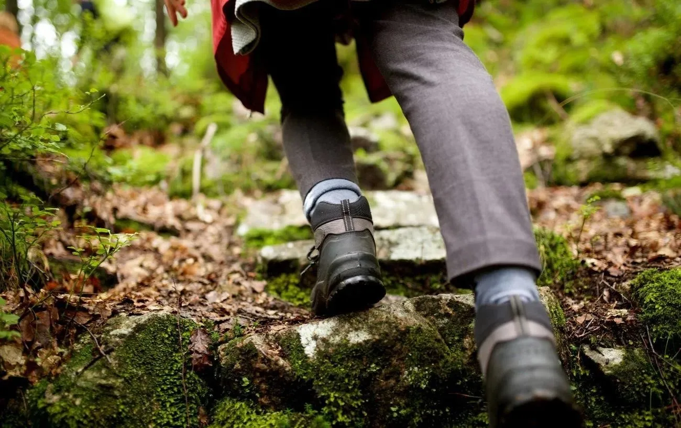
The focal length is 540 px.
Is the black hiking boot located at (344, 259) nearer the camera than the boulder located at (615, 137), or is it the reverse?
the black hiking boot

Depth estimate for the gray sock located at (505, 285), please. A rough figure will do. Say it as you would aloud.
twenty-five inches

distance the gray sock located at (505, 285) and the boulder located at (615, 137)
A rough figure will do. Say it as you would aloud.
fifty-four inches

